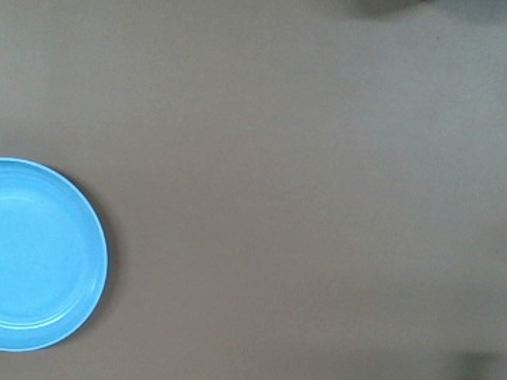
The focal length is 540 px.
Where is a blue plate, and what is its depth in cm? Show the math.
Position in the image: (10, 254)
Edge pixels: (9, 159), (9, 349)
Size in the image = 349 - 159 = 190 px
Physical size ~ 19.7 cm
Distance = focal length * physical size / size in the image = 540 * 19.7 / 190 = 56.0 cm
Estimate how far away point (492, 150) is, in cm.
53.8
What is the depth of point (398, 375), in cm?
58.6
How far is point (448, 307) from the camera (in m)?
0.571
